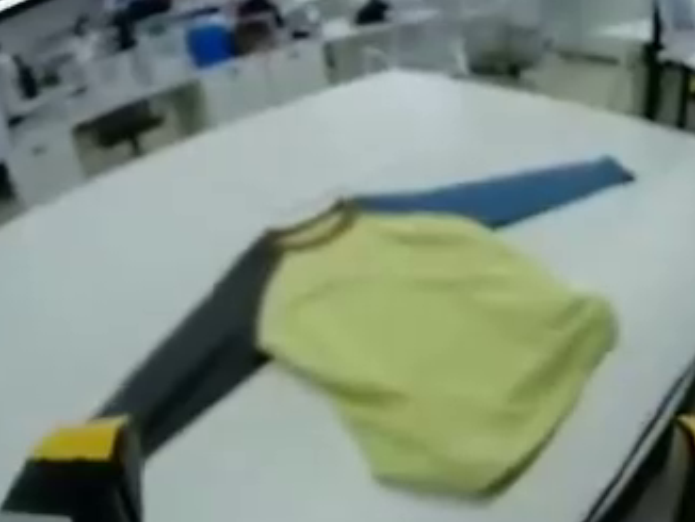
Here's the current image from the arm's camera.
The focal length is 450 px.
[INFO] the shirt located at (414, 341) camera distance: 42.0 centimeters
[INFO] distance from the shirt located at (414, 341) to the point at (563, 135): 60.1 centimeters
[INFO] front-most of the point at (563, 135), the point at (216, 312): The point at (216, 312)
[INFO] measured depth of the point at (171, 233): 69.6 centimeters
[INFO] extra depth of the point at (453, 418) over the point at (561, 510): 7.1 centimeters
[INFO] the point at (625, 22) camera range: 357.5 centimeters
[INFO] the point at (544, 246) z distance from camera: 51.5 centimeters
